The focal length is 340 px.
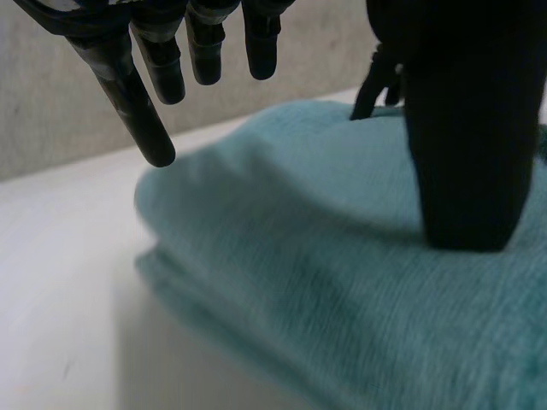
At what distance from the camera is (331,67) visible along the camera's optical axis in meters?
0.76

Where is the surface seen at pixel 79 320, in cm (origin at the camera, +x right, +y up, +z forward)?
(-19.0, -11.0, 32.4)

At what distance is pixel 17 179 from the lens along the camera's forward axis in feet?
1.78

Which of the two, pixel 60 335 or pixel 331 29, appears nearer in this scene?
pixel 60 335

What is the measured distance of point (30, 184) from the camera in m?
0.52

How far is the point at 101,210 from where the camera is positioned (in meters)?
0.46

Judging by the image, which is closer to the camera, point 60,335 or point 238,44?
point 60,335

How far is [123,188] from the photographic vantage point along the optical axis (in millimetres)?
501

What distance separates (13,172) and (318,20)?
2.130ft

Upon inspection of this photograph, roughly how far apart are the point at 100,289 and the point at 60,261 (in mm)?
72

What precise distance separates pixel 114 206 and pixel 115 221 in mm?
35

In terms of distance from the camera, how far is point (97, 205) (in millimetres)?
466

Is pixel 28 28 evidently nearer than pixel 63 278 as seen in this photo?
No

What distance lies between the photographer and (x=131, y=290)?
13.89 inches

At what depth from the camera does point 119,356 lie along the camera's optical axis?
0.969 ft

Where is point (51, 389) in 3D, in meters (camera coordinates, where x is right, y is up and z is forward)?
(-0.183, -0.149, 0.273)

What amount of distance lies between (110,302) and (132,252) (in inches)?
2.79
